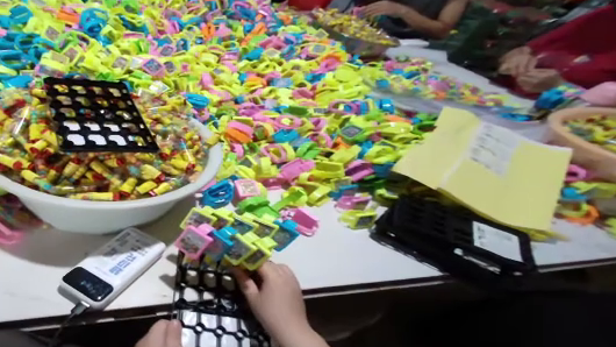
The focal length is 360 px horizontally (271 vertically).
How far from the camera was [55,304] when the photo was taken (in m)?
0.34

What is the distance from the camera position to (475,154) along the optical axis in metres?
0.87

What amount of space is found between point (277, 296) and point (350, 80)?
81.6 centimetres

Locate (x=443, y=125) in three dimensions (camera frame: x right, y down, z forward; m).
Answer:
(0.231, -0.120, 0.894)

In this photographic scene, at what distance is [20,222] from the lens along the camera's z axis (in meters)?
0.40

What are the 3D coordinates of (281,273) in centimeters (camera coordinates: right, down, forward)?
(-3.0, 16.3, 47.0)

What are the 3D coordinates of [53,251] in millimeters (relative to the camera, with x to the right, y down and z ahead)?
(-322, 142, 401)

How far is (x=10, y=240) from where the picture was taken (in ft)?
1.20

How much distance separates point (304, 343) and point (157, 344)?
15.2cm

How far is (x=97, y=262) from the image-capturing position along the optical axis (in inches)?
15.44

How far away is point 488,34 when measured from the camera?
3855mm

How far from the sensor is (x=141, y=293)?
418 mm

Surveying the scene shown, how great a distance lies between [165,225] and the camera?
22.04 inches

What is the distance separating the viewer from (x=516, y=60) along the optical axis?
1.69 m
